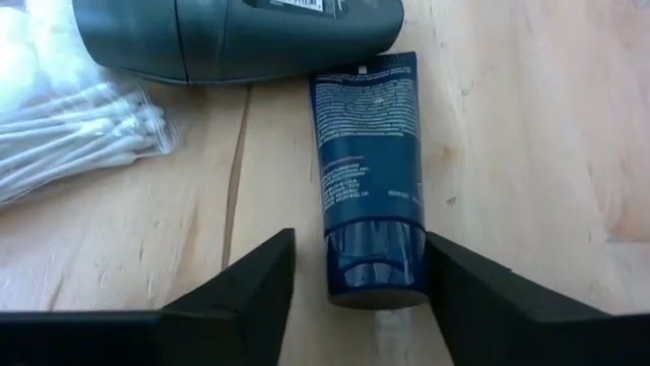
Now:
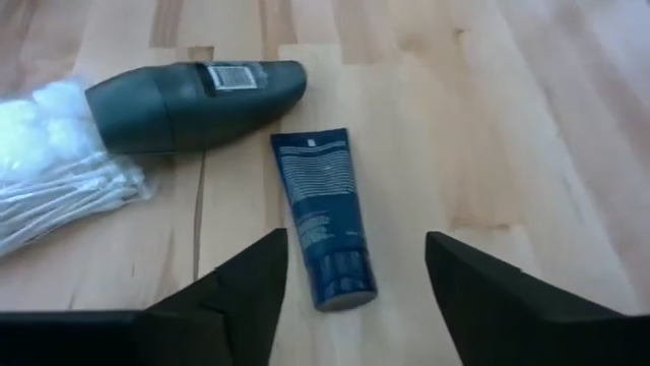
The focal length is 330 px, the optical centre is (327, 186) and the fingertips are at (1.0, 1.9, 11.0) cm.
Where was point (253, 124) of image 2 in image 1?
[315, 64]
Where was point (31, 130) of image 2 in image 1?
[15, 46]
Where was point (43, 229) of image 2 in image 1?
[24, 186]
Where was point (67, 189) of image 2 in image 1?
[61, 132]
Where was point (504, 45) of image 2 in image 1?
out of view
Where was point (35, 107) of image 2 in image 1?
[23, 17]
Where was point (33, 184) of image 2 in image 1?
[15, 121]
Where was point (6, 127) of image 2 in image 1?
out of view
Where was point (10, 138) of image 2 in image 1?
out of view
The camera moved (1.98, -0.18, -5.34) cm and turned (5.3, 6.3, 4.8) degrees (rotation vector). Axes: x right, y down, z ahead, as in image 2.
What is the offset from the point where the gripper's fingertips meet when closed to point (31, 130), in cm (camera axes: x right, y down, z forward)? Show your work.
Match in image 1: (15, 46)
Lens distortion: small
Without the rotation = (15, 46) rotated by (-5.3, -6.3, -4.8) degrees = (-60, 96)
Disparity in x = -60 - 31 = -91 px
Pixels from centre = -60 - 327 = -387 px
Depth = (focal length · move right - pixels from centre · move ahead) / disparity = (330 · 1.98 - (-387) · (-5.34)) / (-91) = (653.4 - 2066.58) / (-91) = -1413.18 / (-91) = 15.5 cm
Right of the camera ≈ -14.1 cm
Down from the camera ≈ -2.7 cm
From the fingertips = (right, down, depth) - fingertips = (-14.1, -2.7, 15.5) - (1.0, 1.9, 11.0) = (-15.1, -4.6, 4.5) cm
Would the fingertips close on that exact spot? no
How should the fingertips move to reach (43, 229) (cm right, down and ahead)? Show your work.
Match in image 1: (24, 186)
Lens distortion: small
Without the rotation = (24, 186) rotated by (-5.3, -6.3, -4.8) degrees = (-51, 249)
Disparity in x = -51 - 43 = -94 px
Pixels from centre = -51 - 327 = -378 px
Depth = (focal length · move right - pixels from centre · move ahead) / disparity = (330 · 1.98 - (-378) · (-5.34)) / (-94) = (653.4 - 2018.52) / (-94) = -1365.12 / (-94) = 14.5 cm
Right of the camera ≈ -12.7 cm
Down from the camera ≈ 1.9 cm
From the fingertips = (right, down, depth) - fingertips = (-12.7, 1.9, 14.5) - (1.0, 1.9, 11.0) = (-13.7, 0.0, 3.5) cm
Would the fingertips close on that exact spot? no
